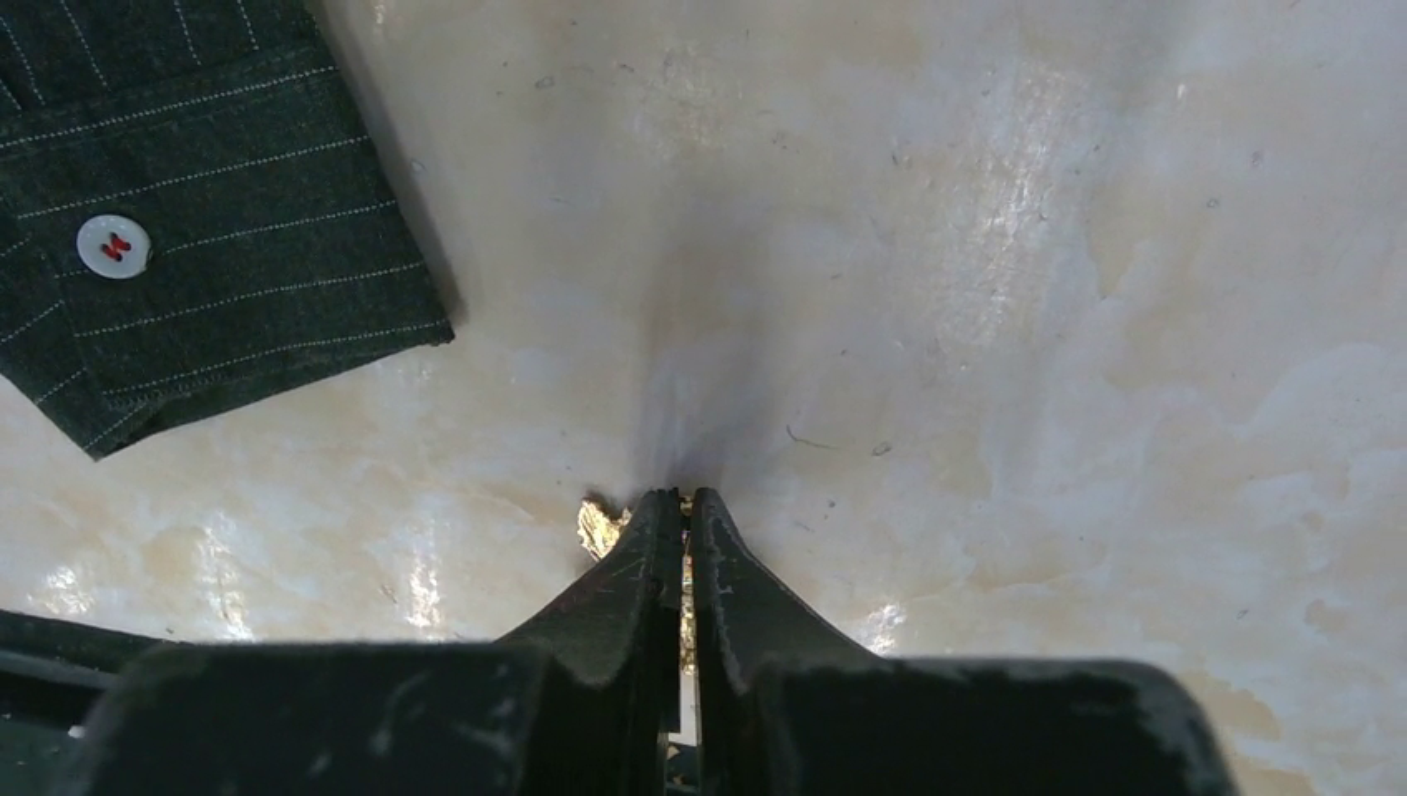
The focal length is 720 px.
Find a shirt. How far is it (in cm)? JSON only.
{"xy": [183, 128], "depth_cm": 12.2}
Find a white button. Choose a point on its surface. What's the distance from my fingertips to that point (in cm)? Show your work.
Where the fingertips would meet: pixel (685, 502), depth: about 14.9 cm
White button: pixel (115, 244), depth: about 12.8 cm
Ahead = object depth - fingertip depth = 12.8 - 14.9 = -2.1 cm
Right of the fingertips: about -10.2 cm
Down from the fingertips: about -4.9 cm
Total distance = sqrt(ahead^2 + right^2 + down^2) = sqrt((-2.1)^2 + (-10.2)^2 + (-4.9)^2) = 11.5 cm
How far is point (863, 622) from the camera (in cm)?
16.2
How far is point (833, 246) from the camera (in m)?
0.127
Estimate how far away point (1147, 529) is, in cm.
14.4
